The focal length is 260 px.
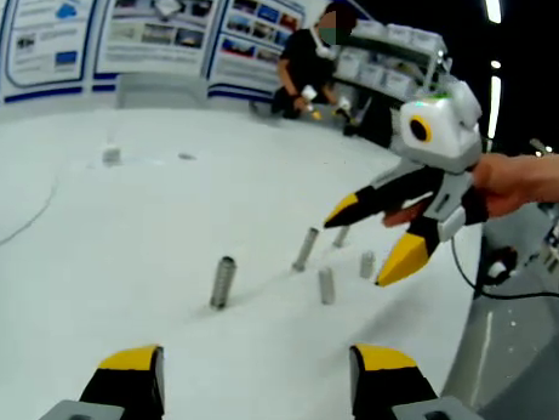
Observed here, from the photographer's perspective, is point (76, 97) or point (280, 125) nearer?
point (280, 125)

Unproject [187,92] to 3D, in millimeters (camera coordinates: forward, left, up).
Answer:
(1015, 396, 531)

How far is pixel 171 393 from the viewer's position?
0.140 metres

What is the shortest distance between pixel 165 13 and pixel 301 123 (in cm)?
146.1

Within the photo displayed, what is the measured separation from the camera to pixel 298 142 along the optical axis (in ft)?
3.119

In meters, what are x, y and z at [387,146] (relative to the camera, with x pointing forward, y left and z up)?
(2.273, -1.040, 0.616)

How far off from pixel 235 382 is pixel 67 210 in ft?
1.008

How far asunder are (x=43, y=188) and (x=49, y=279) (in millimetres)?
211

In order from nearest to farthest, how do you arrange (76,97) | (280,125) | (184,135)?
(184,135) < (280,125) < (76,97)

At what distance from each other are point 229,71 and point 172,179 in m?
2.173

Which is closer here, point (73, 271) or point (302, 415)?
point (302, 415)

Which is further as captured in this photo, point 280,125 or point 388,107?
point 388,107

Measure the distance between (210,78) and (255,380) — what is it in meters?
2.418

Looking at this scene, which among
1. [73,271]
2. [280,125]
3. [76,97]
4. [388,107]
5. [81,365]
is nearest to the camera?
[81,365]

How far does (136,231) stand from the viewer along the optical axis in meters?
0.280

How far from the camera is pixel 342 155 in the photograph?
3.250 ft

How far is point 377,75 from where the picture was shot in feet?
7.650

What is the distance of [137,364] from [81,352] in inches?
5.26

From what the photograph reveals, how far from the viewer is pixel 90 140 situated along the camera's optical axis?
1.595 ft

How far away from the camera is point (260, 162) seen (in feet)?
2.045

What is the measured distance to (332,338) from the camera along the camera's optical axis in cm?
23.3

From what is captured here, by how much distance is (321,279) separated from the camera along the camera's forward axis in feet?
0.978

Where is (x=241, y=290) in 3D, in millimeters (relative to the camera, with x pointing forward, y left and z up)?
(256, 38, -83)
